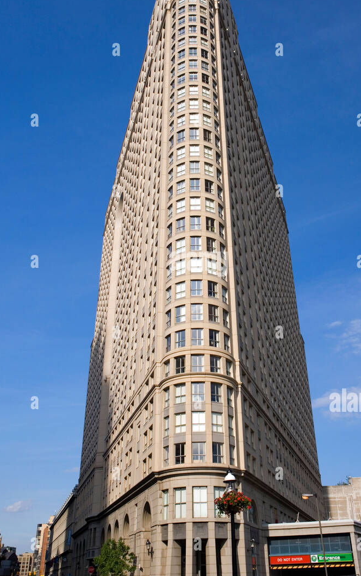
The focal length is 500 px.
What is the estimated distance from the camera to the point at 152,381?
5055cm

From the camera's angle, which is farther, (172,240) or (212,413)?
(172,240)

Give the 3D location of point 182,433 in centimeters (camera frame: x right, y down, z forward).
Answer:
(21, 1220, 4166)

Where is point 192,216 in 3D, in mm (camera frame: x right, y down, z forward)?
(1202, -7362, 50888)

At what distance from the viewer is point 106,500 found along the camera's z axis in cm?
7580

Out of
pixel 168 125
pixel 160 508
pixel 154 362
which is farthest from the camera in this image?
pixel 168 125

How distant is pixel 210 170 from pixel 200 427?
28.0 m

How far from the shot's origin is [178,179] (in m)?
53.7

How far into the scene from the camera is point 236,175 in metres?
65.1

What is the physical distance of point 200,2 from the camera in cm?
6996

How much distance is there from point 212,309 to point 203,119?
2406 centimetres

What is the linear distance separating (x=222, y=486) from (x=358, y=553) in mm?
16272

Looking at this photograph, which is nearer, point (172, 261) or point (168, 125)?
point (172, 261)

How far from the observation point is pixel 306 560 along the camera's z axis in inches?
1797

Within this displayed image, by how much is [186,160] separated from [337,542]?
41.1 metres

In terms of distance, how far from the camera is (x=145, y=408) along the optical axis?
5347 cm

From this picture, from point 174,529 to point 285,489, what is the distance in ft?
106

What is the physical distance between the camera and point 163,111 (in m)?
62.7

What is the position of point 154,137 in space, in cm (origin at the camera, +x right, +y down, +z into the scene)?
(-363, -2118, 7034)

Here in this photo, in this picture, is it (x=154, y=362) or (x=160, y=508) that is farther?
(x=154, y=362)

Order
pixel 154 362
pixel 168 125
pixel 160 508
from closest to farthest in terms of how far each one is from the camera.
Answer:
1. pixel 160 508
2. pixel 154 362
3. pixel 168 125

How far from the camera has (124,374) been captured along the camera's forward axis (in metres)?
73.2

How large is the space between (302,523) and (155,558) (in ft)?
50.5
